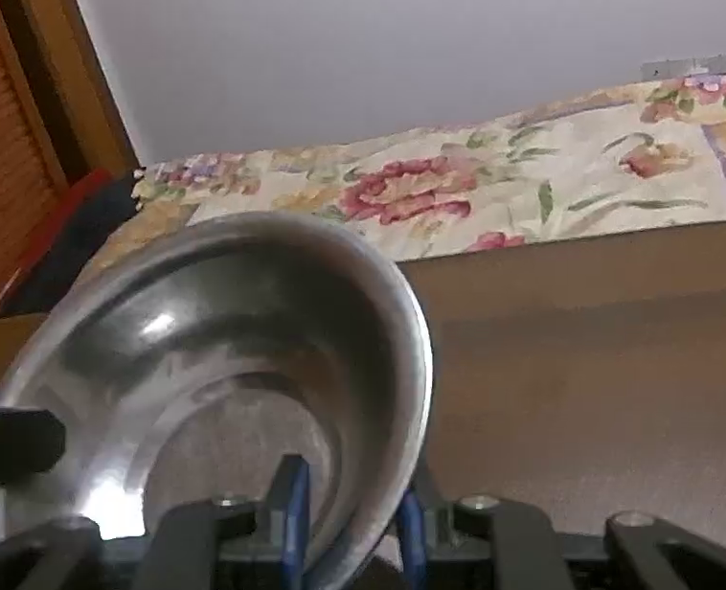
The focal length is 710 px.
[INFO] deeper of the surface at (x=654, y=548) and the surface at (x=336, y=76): the surface at (x=336, y=76)
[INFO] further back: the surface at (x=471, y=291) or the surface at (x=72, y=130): the surface at (x=72, y=130)
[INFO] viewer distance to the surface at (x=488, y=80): 2.13 m
